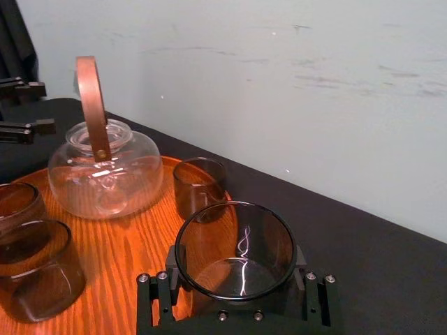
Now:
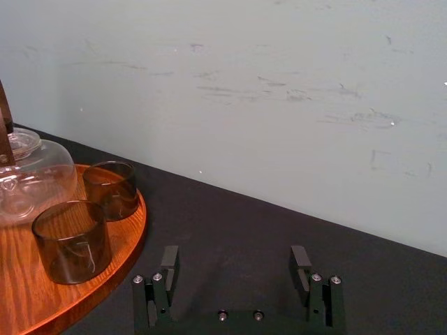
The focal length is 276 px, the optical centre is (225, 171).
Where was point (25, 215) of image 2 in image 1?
[118, 211]
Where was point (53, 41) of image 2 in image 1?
[139, 26]
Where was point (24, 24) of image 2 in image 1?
[112, 10]
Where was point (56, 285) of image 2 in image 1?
hidden
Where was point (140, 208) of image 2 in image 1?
[228, 211]
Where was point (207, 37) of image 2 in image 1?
[317, 17]
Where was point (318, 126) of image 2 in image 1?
out of view
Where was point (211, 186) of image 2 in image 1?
[300, 189]
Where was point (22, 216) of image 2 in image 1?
[116, 212]
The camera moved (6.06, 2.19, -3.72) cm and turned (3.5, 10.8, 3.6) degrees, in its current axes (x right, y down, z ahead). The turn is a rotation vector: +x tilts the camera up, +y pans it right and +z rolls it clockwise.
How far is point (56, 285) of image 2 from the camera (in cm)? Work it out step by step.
In image 1: hidden, so can't triangulate
Estimated depth: about 27.0 cm
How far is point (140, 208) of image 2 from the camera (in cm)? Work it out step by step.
In image 1: (228, 211)
Lens distortion: small
With the camera's turn undone = (228, 211) rotated by (-3.5, -10.8, -3.6) degrees = (178, 231)
Parallax in x = 178 - 140 = 38 px
Pixels from centre = 178 - 225 = -47 px
Depth = (focal length * move right - pixels from centre * move ahead) / parallax = (276 * 6.06 - (-47) * (-3.72)) / 38 = (1672.56 - 174.84) / 38 = 1497.72 / 38 = 39.4 cm
